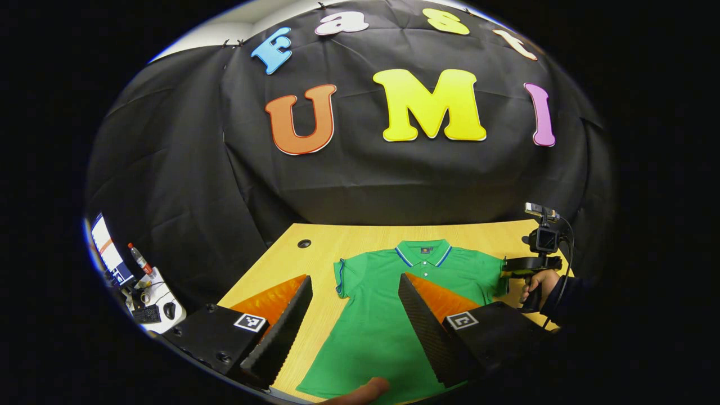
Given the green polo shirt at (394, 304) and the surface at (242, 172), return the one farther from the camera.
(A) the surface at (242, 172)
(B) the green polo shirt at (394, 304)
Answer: (A) the surface at (242, 172)
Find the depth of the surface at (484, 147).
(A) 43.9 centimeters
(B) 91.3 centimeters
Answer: (A) 43.9 centimeters
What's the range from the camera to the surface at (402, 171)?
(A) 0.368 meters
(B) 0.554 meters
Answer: (B) 0.554 meters
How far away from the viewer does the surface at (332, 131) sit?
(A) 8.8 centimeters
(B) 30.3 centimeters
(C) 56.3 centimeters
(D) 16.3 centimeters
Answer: (C) 56.3 centimeters
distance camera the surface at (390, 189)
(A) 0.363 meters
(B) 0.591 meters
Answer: (B) 0.591 meters
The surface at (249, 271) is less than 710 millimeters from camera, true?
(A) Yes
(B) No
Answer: (A) Yes
